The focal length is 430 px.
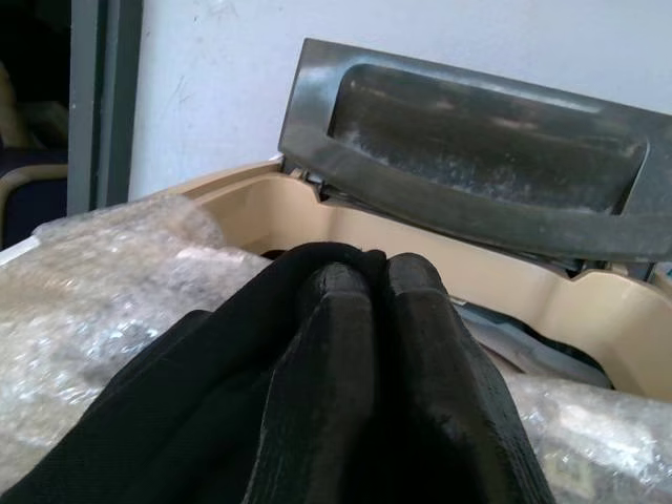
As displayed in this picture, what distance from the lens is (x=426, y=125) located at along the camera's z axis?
1.538ft

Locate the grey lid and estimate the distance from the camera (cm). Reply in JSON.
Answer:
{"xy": [473, 147], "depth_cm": 46.3}

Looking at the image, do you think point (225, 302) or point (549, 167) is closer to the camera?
point (225, 302)

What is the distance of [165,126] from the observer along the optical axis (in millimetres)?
718

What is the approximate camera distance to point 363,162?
485mm

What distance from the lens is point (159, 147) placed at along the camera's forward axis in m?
0.732

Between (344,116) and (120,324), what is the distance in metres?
0.368

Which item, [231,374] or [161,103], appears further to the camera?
[161,103]

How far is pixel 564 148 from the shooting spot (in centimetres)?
43.9

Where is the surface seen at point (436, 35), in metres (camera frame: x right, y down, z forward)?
(0.125, -0.269, 0.538)

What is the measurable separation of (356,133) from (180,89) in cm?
36.7

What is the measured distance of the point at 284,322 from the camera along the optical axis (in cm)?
9.5

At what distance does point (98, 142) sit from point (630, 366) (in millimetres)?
808

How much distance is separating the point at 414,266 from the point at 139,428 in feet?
0.213

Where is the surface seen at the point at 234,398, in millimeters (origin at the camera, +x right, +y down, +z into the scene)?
(-21, 31, 86)

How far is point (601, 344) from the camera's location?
1.484 ft

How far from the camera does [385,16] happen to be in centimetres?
54.8

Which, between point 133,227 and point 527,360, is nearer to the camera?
point 133,227
